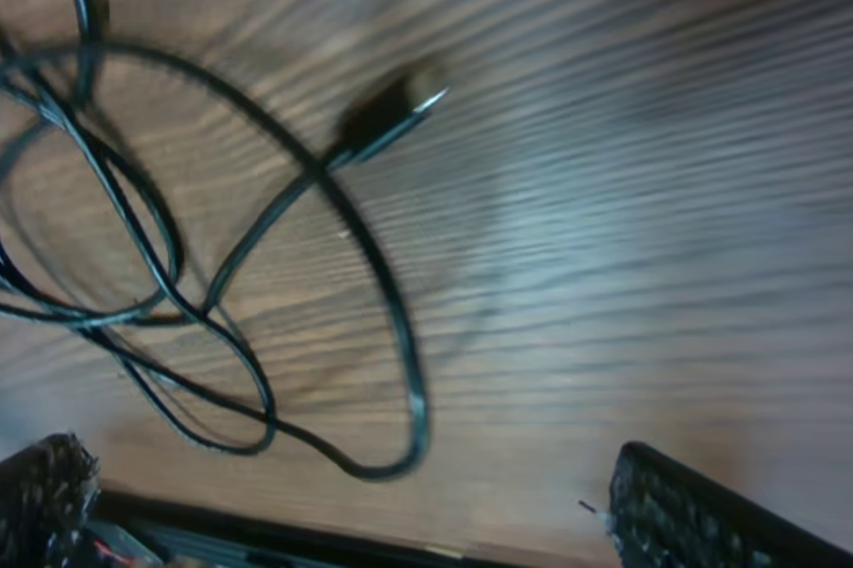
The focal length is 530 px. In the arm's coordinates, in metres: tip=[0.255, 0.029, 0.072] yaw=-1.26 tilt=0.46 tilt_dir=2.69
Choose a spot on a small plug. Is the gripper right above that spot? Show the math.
Small plug: at (388, 111)
Spot straight below the gripper: (452, 209)
Offset right in the picture ≈ -0.020 m
Offset up in the picture ≈ 0.025 m
Picture right, in the arm's axes = (cos(yaw), sin(yaw)) = (cos(-1.26), sin(-1.26)) = (0.306, -0.952)
Picture up, in the arm's axes = (-sin(yaw), cos(yaw)) = (0.952, 0.306)
Move = offset right × picture right + offset up × picture up = -0.020 × (0.306, -0.952) + 0.025 × (0.952, 0.306) = (0.018, 0.027) m
New position = tip + move = (0.255, 0.029) + (0.018, 0.027) = (0.273, 0.056) m
Length of the move = √(0.018² + 0.027²) = 0.032 m
Lined up (within 0.02 m)? 0.032 ≥ 0.02, so no
